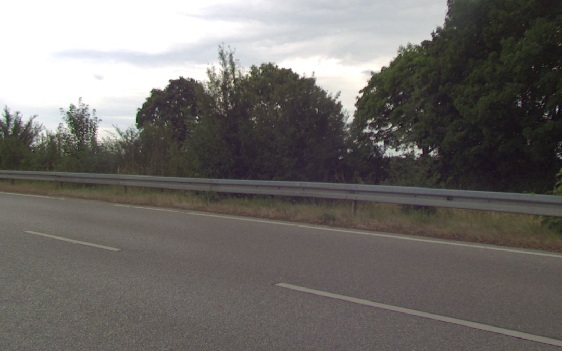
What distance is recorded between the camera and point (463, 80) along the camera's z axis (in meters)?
21.5

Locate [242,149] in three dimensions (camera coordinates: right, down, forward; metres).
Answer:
(-1.16, -0.79, 15.65)

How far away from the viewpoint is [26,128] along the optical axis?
2803 cm

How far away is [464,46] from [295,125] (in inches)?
460

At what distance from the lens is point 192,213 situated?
12225 mm

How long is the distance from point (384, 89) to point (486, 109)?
1501 centimetres

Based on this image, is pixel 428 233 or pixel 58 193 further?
pixel 58 193

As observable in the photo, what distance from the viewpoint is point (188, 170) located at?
55.9 feet

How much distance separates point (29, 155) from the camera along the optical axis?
28.1m

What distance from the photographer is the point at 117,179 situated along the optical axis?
15542 mm

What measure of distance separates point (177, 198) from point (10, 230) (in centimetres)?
469

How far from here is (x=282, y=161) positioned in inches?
535

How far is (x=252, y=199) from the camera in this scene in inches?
583

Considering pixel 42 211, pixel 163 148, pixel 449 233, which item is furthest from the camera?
pixel 163 148

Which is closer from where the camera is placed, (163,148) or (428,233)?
(428,233)

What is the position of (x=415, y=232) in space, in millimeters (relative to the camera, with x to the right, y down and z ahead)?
(2255, 923, 8934)

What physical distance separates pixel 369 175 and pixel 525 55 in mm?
8501

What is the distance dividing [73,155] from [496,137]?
16.9 meters

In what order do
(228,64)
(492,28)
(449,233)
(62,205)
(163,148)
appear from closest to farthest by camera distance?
(449,233) → (62,205) → (228,64) → (163,148) → (492,28)

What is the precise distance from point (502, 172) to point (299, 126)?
11483 millimetres

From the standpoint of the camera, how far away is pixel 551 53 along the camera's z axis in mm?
19148

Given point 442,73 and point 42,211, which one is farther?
point 442,73

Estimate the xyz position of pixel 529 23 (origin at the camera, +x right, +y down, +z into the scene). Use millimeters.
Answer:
(10011, -5994, 21103)
